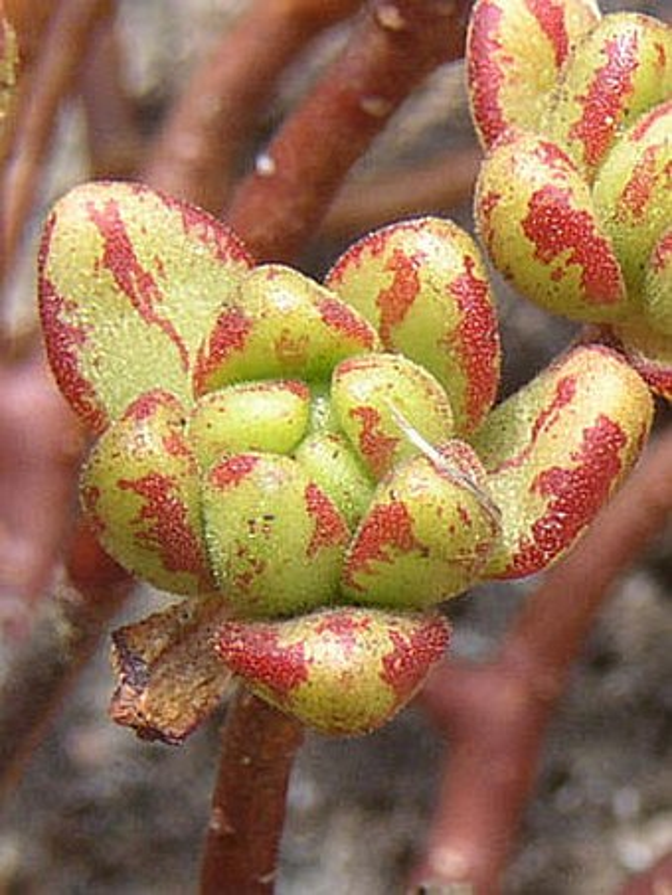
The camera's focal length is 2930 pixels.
Input: depth of the withered leaf at (170, 670)
In inches, please. A rough figure will do.
Output: Approx. 5 inches
Input: In this image, which is closer: the point at (321, 170) or the leaf rosette at (307, 451)?
Output: The leaf rosette at (307, 451)
Input: depth of the point at (526, 487)
In inches, please. A rough figure will do.
Output: Approx. 5 inches
Input: The point at (532, 285) — depth? In inches, please. A rough figure will do.
Output: Approx. 5 inches
Input: depth from camera for the point at (435, 437)
In inches, please. A rough figure will do.
Output: Approx. 4 inches
